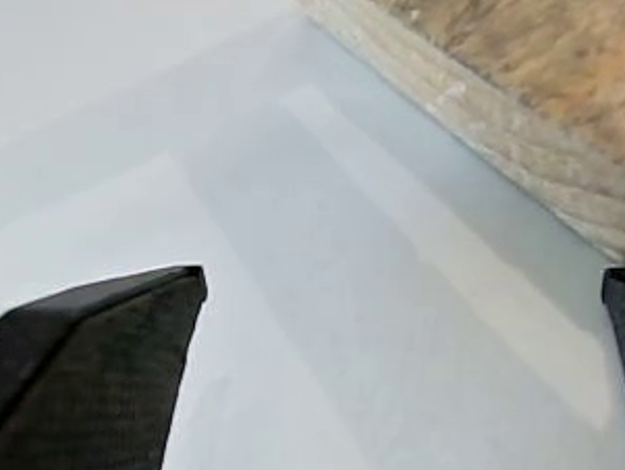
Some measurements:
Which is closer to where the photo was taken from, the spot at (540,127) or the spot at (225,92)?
It's the spot at (540,127).

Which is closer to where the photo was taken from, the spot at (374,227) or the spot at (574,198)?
It's the spot at (574,198).

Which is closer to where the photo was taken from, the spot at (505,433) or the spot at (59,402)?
It's the spot at (59,402).

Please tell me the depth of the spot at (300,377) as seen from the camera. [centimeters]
Estimated at 11.0 centimeters.

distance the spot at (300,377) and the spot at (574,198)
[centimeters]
Somewhere around 5.5 centimeters.

